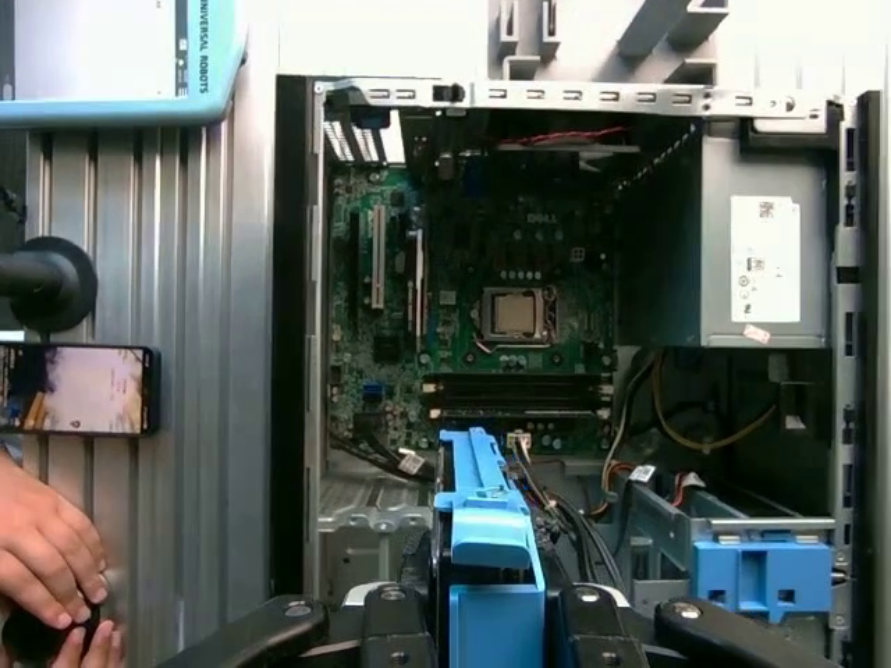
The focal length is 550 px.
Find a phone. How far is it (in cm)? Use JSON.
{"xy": [63, 388], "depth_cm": 46.7}
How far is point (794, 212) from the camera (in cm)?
33.6
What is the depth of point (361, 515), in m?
0.331
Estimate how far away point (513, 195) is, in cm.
46.8
